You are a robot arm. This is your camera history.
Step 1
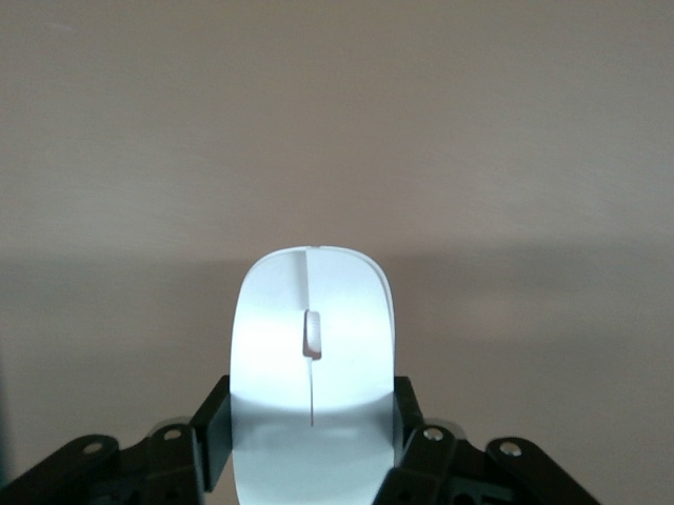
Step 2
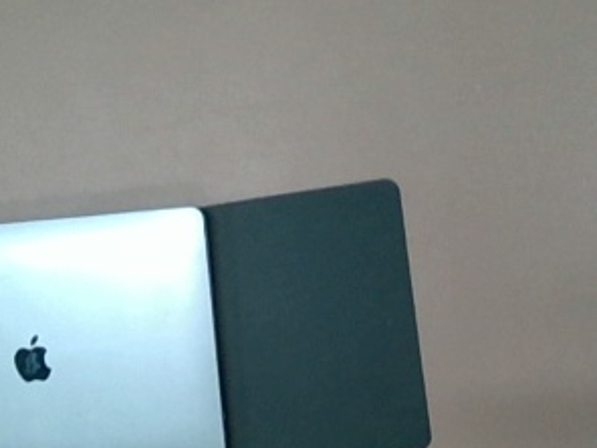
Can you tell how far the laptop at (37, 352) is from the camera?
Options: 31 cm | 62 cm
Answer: 62 cm
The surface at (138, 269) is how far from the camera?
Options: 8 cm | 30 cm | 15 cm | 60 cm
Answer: 60 cm
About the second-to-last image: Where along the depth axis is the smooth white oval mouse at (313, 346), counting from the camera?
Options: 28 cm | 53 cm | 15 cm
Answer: 15 cm
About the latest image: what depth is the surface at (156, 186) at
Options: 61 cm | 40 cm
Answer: 61 cm
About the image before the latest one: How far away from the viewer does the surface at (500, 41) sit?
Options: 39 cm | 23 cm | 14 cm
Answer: 23 cm
